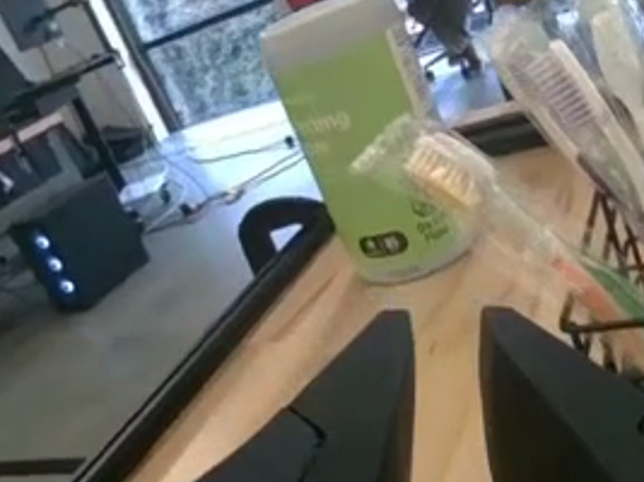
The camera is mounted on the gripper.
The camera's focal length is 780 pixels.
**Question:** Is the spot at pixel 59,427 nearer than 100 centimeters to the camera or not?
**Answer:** no

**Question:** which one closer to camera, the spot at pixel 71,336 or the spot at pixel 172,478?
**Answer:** the spot at pixel 172,478

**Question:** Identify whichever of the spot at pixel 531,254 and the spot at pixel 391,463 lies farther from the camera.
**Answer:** the spot at pixel 531,254

